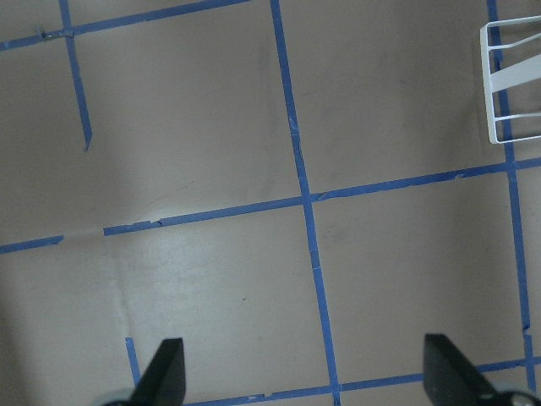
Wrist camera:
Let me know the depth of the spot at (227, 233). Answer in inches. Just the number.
18.7
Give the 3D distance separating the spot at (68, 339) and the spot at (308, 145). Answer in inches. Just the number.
15.2
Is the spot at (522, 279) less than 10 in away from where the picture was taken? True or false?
False
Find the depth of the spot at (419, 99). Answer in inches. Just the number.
17.6
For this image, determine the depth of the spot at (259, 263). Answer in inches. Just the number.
18.8
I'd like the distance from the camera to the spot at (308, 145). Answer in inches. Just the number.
18.1
